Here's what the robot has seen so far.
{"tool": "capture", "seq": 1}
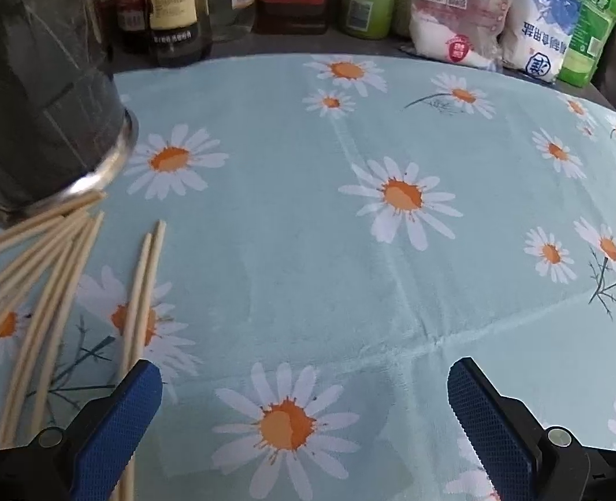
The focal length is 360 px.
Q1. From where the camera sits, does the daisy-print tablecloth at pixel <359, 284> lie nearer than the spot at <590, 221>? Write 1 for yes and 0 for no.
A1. 1

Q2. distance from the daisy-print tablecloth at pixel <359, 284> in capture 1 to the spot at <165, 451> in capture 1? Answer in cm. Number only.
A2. 10.9

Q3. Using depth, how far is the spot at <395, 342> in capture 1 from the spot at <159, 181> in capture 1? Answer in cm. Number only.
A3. 14.7

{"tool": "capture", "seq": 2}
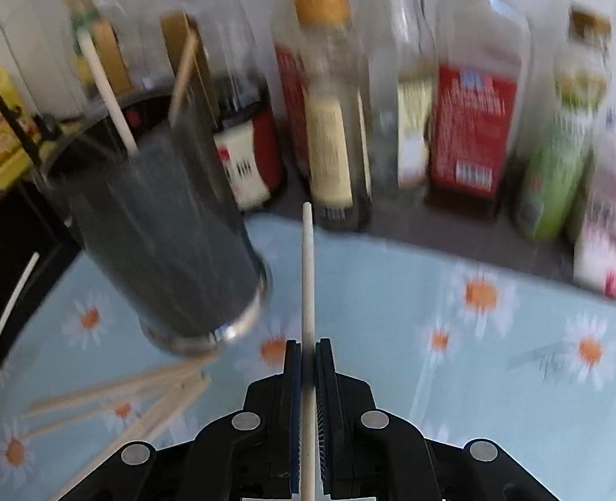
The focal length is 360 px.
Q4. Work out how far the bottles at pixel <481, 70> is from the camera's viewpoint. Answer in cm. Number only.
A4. 20.5

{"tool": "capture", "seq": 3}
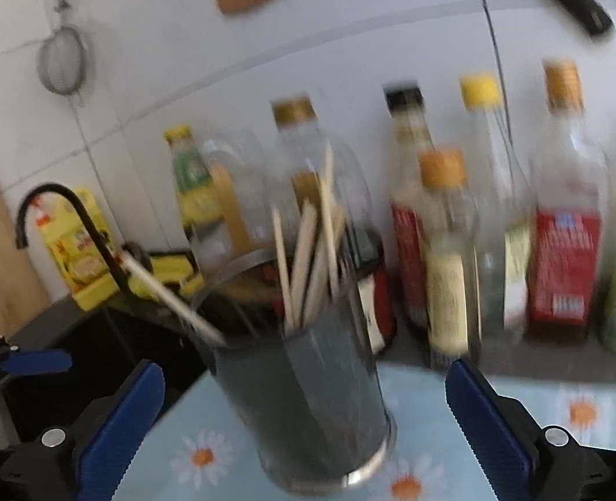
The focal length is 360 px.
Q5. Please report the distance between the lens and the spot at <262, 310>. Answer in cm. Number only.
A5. 26.0

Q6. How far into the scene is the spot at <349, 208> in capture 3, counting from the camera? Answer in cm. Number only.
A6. 30.1

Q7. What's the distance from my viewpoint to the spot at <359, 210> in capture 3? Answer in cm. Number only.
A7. 30.9

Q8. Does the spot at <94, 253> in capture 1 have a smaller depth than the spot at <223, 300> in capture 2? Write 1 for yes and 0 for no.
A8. 1

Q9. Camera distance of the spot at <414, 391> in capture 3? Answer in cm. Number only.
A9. 29.9

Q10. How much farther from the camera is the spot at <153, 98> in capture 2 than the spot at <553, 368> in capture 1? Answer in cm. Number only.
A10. 6.4

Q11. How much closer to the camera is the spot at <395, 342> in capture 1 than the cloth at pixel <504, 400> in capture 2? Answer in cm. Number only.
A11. 5.2

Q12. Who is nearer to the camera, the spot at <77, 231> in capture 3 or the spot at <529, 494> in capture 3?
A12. spot at <529, 494> in capture 3

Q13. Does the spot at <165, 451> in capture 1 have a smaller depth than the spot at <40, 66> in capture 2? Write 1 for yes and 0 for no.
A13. 1

